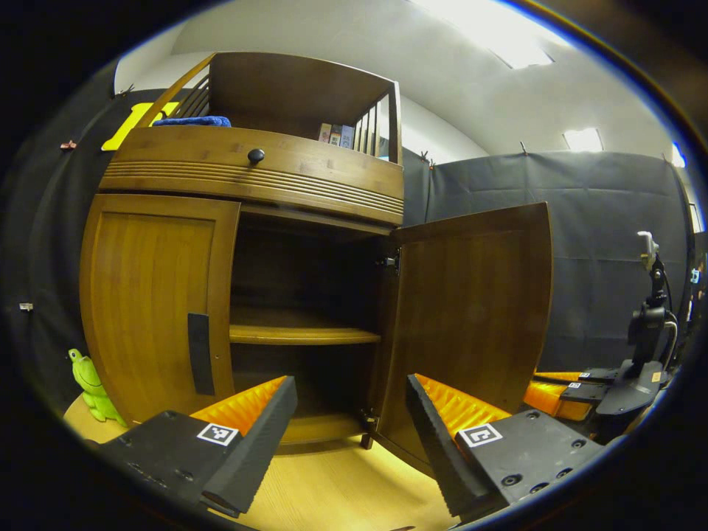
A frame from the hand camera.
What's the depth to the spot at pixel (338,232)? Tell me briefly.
I'd estimate 45.0 centimetres.
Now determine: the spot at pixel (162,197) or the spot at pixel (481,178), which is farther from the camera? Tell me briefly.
The spot at pixel (481,178) lies farther out.
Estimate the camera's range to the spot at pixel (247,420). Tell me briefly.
The depth is 8.3 centimetres.
